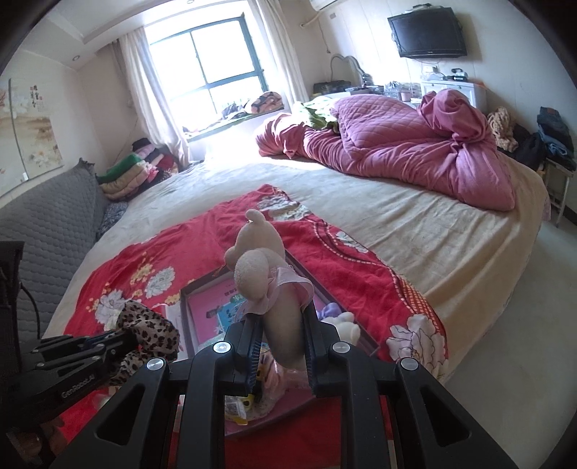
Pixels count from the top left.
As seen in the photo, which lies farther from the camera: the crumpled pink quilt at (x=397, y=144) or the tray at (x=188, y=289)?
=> crumpled pink quilt
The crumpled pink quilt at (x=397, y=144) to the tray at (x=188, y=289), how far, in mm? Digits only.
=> 717
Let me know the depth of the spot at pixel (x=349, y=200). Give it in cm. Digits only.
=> 56
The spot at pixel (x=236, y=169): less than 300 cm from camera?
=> yes
